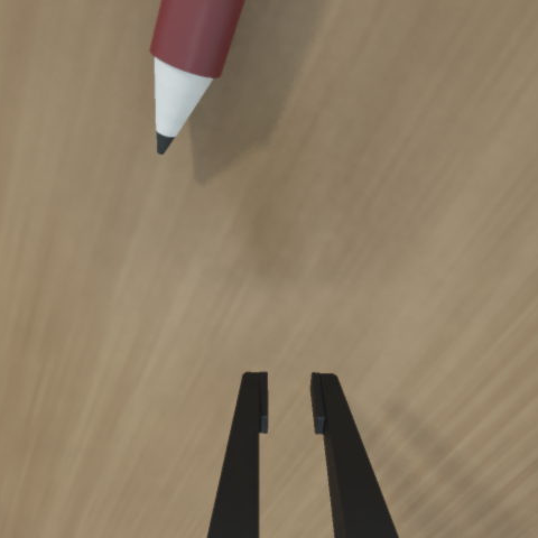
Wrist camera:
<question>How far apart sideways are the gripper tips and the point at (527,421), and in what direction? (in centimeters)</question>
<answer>9.8 cm right</answer>
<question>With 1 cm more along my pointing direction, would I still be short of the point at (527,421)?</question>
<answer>yes</answer>
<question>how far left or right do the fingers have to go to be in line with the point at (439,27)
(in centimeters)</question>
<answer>3.4 cm right</answer>
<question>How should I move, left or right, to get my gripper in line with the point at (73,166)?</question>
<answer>left</answer>
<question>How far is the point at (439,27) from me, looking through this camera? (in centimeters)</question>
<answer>roughly 12.1 cm</answer>
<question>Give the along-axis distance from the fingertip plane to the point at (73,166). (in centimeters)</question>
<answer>roughly 3.2 cm</answer>
